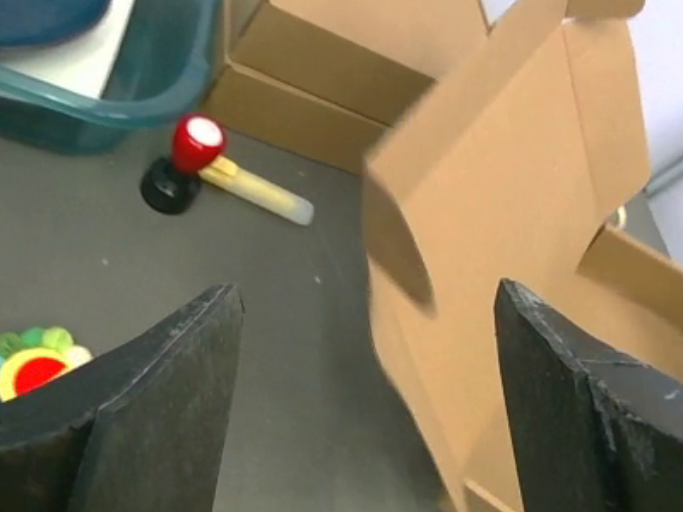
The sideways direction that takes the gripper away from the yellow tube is right.
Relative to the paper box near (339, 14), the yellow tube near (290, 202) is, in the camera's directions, 4 centimetres to the left, 15 centimetres down and 1 centimetre forward.
